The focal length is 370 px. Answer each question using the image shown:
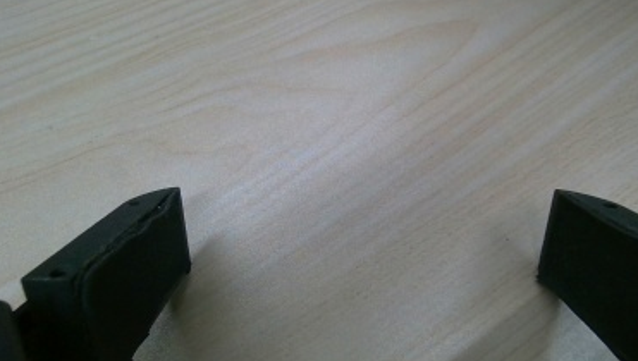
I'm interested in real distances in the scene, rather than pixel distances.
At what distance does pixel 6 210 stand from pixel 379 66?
121mm

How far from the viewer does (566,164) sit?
0.354 ft

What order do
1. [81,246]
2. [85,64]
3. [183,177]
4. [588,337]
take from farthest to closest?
[85,64], [183,177], [588,337], [81,246]

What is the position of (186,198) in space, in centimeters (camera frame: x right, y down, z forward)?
(-3.8, 0.5, 10.7)

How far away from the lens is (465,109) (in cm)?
11.8

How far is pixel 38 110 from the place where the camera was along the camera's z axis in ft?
0.405

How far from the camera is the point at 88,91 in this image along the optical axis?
0.126m

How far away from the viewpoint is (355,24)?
0.137 meters

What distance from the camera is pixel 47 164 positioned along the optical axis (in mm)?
114

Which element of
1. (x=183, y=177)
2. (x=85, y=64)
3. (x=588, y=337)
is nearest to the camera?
(x=588, y=337)

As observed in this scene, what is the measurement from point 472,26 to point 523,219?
75 millimetres

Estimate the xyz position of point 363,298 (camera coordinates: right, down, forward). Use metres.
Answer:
(0.011, 0.030, 0.093)

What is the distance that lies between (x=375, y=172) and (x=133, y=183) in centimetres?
7.1

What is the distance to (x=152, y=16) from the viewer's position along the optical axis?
0.467 feet

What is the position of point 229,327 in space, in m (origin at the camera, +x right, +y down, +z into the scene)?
(-0.022, 0.036, 0.091)

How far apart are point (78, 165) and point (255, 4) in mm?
85

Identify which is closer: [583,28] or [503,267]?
[503,267]

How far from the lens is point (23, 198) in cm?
10.9

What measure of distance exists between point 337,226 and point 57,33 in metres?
0.127

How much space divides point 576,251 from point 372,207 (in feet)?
0.160

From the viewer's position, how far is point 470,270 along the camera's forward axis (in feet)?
0.312

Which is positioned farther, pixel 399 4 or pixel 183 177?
pixel 399 4

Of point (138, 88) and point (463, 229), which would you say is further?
point (138, 88)
